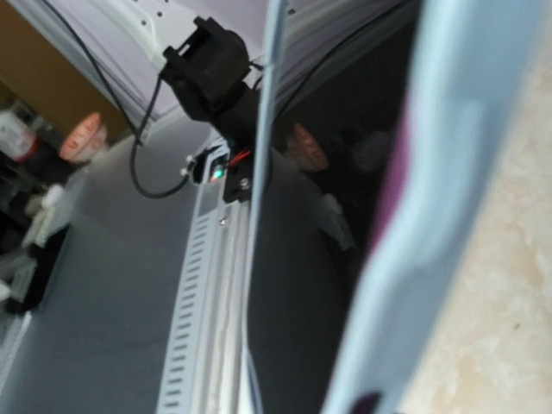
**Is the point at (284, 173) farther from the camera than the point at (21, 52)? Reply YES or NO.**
NO.

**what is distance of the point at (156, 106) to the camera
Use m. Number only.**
0.759

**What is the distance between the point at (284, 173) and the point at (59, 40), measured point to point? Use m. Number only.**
0.450

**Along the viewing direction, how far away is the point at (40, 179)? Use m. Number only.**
0.870

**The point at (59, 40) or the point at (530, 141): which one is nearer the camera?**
point at (530, 141)

